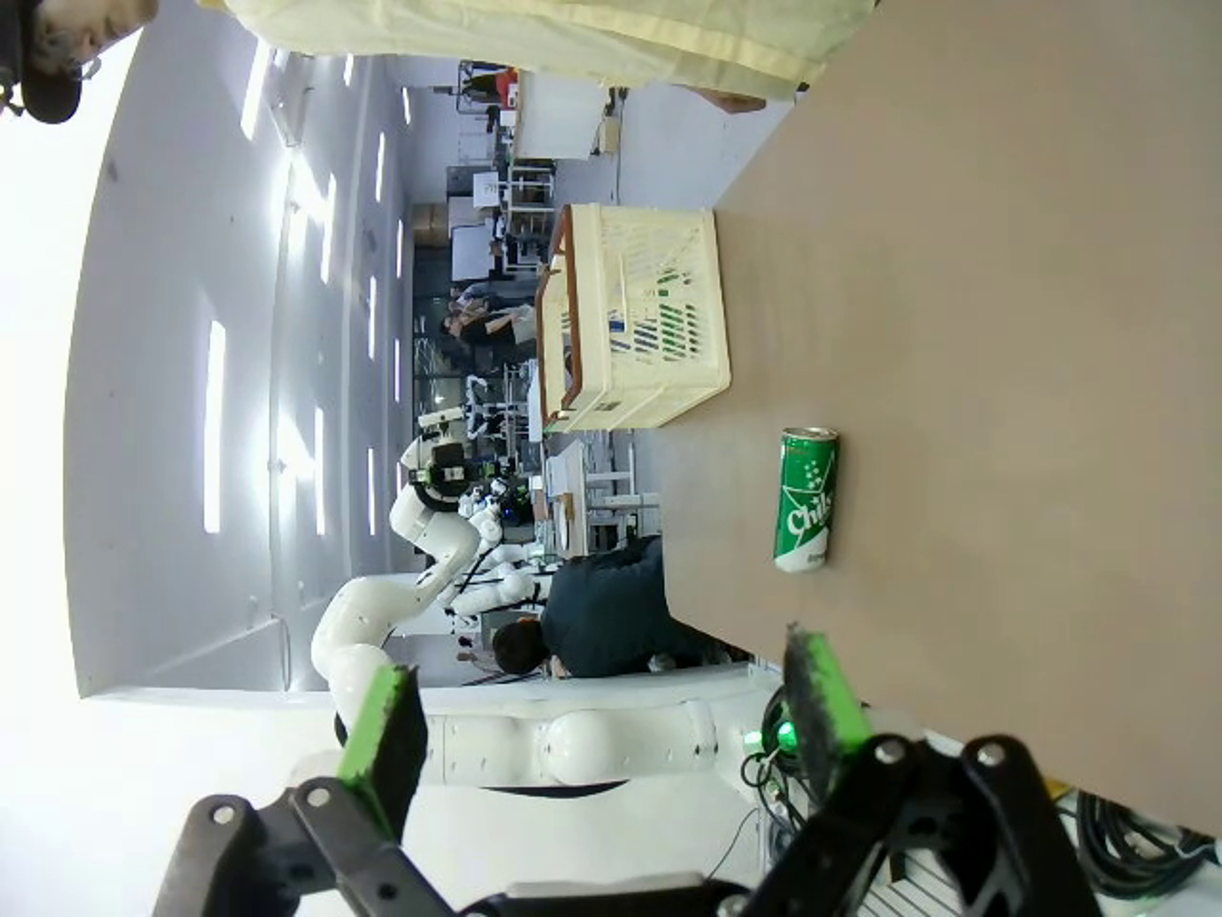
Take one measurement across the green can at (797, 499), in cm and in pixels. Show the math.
True size ≈ 4.9 cm
Edge pixels: (779, 498), (831, 502)
Apparent size = √((831 - 779)² + (502 - 498)²) = 52 px
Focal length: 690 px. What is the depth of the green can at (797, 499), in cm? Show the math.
Distance from the camera = focal length · true size / apparent size = 690 · 4.9 / 52 = 65.0 cm
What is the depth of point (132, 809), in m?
1.59
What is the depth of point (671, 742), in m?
0.95
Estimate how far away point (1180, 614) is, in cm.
26.3
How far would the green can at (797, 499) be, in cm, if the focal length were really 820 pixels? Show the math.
Distance from the camera = focal length · true size / apparent size = 820 · 4.9 / 52 = 77.3 cm
